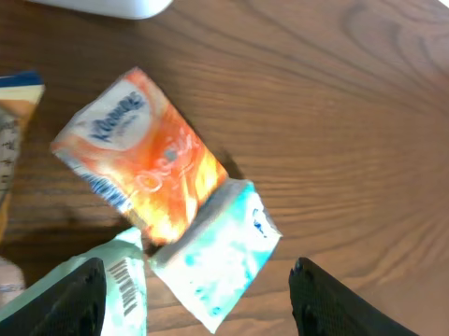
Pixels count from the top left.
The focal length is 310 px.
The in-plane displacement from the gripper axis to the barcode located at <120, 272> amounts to 1.3 in left and 1.2 in down.
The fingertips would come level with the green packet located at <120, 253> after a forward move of 1.7 in.
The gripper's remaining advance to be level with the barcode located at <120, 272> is 1.3 in.
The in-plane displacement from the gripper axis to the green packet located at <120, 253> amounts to 1.4 in left and 1.2 in down.
